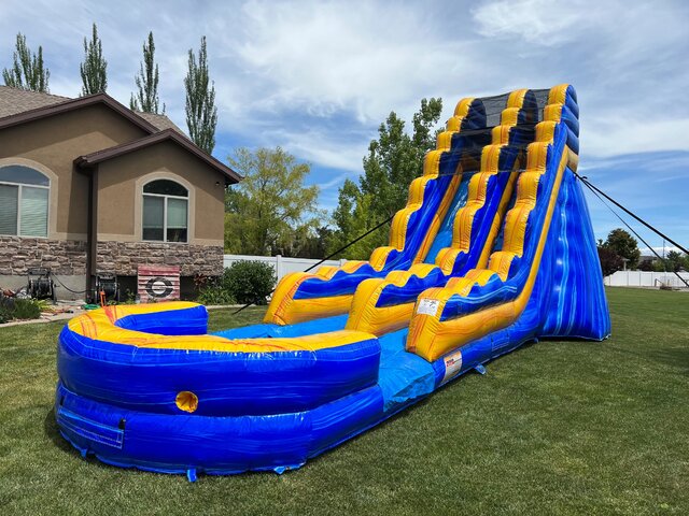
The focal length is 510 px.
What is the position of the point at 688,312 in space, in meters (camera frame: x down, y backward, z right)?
(1.59, -14.94, 10.03)

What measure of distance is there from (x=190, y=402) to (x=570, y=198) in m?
7.50

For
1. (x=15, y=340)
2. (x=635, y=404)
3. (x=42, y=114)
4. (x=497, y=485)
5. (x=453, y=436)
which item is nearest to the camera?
(x=497, y=485)

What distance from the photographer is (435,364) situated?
4906 millimetres

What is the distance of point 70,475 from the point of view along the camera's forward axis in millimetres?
3109

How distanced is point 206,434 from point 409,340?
251 cm

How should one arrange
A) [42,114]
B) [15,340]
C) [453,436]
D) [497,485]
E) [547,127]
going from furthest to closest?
[42,114], [547,127], [15,340], [453,436], [497,485]

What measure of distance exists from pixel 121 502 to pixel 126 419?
505mm

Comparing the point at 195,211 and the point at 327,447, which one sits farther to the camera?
the point at 195,211

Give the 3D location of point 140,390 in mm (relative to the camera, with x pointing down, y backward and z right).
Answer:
(808, -3113, -1240)

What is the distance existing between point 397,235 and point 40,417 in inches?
227

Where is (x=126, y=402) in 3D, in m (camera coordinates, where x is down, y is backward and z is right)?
(0.90, -3.17, -1.35)

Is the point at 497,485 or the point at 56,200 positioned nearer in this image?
the point at 497,485

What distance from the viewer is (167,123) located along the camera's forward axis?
1574 centimetres

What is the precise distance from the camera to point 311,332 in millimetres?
6051

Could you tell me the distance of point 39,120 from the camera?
11.8 m

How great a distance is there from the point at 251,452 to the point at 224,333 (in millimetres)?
2469

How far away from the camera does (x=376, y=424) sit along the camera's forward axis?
4.04m

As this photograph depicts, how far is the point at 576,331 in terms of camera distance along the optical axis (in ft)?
25.7

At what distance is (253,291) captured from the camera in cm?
1275

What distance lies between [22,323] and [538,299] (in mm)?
8395

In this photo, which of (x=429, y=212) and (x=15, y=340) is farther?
(x=429, y=212)

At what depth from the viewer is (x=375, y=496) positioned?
2.97 meters
